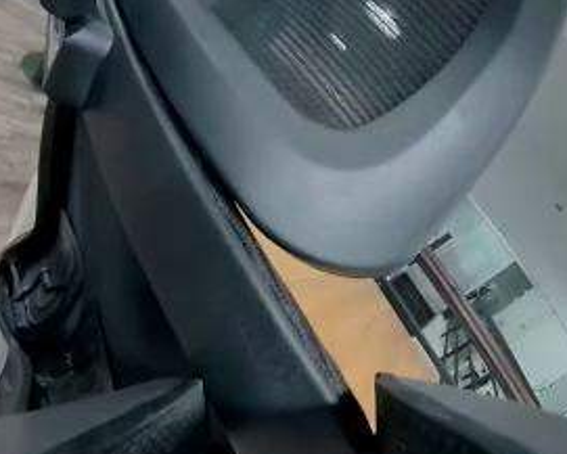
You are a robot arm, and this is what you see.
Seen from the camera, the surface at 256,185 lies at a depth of 4.3 inches.
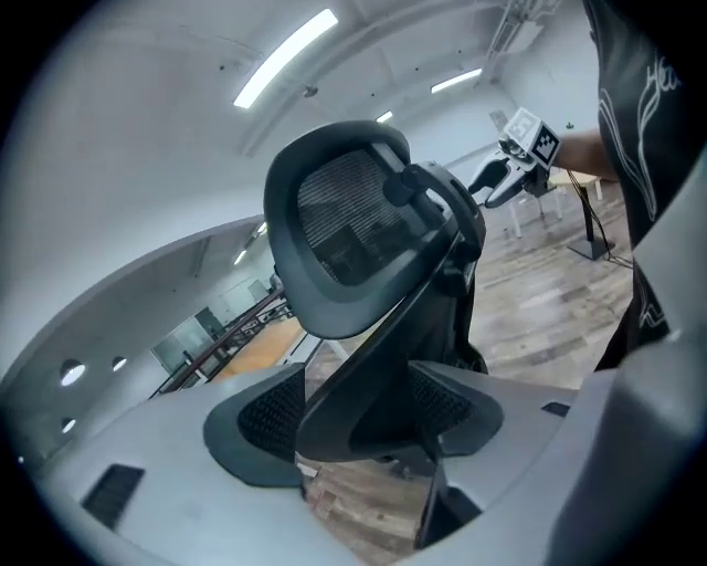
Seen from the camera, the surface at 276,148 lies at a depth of 102.5 inches.
